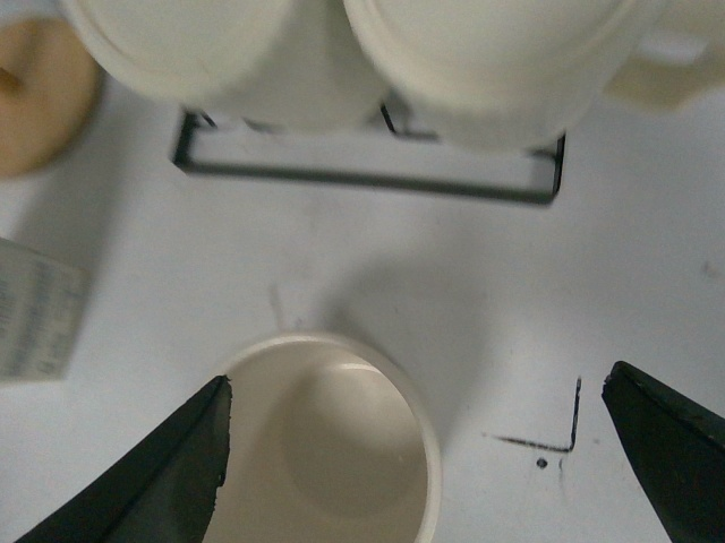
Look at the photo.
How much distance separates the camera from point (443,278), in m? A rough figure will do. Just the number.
0.24
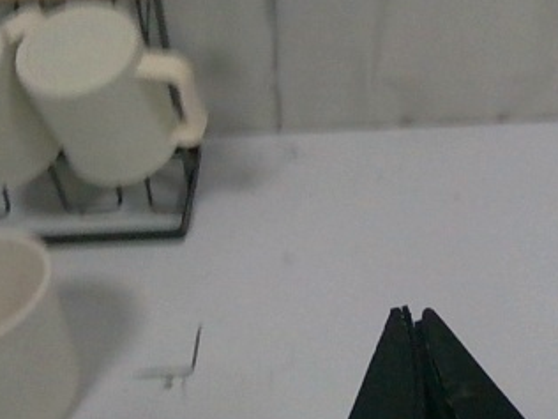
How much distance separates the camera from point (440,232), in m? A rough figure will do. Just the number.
0.51
